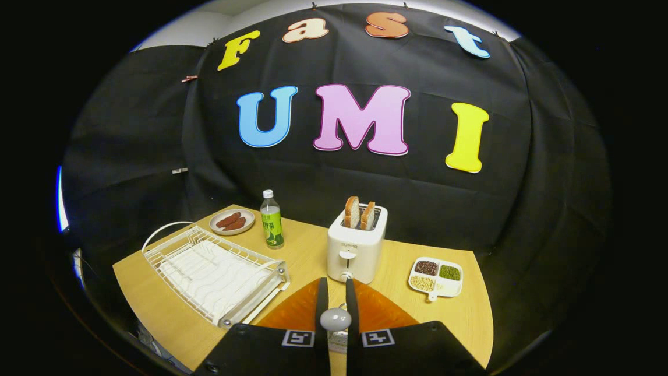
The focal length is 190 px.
What is the distance between the camera and the spoon at 335,319? (in centimeters) Reply in plain English. About 7.0cm from the camera.
Give the depth of the toaster at 356,247 relative to the camera. (in centimeters) Reply in plain English. The depth is 36.9cm.
Please tell me the depth of the tabletop at 310,247 as seen from the camera. (in centimeters) Reply in plain English. The depth is 57.5cm.
I need to know: is the orange plate at 381,309 nearer the camera than the point at 264,224 is? Write 1 for yes and 0 for no. 1
What's the depth to the dish rack at 214,271? (in centimeters) Reply in plain English. Looks like 40.5cm.
For the log: distance between the orange plate at 381,309 and the dish rack at 214,271? (in centimeters) Reply in plain English. About 51.8cm, straight-line.
I want to know how far the point at 401,316 is from the camera. (in centimeters) Reply in plain English. The point at 401,316 sits about 7.3cm away.
I'm trying to tell which is farther from the camera, the point at 368,207 or the point at 234,222. Reply in plain English. The point at 234,222 sits farther back.
